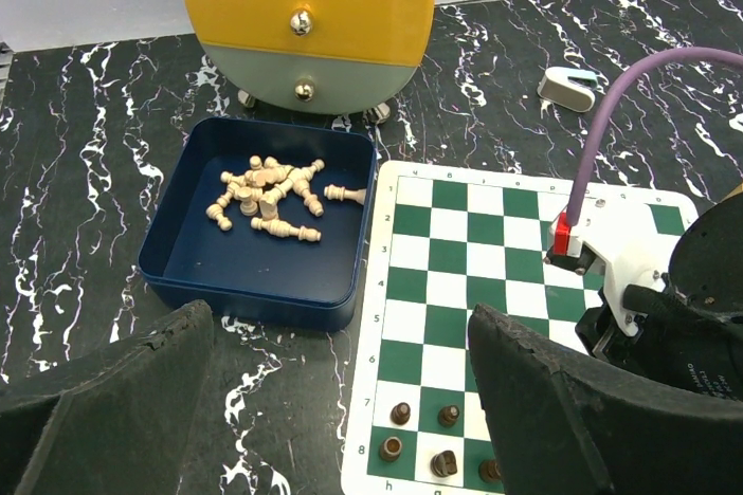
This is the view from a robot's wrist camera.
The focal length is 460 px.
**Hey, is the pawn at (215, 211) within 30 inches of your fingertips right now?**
Yes

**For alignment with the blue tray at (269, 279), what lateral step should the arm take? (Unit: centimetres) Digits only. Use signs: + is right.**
-7.0

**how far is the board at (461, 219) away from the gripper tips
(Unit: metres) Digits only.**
0.342

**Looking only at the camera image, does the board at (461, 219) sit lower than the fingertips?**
No

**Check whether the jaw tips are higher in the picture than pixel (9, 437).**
Yes

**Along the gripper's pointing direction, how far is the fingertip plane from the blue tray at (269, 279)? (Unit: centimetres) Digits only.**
17.7

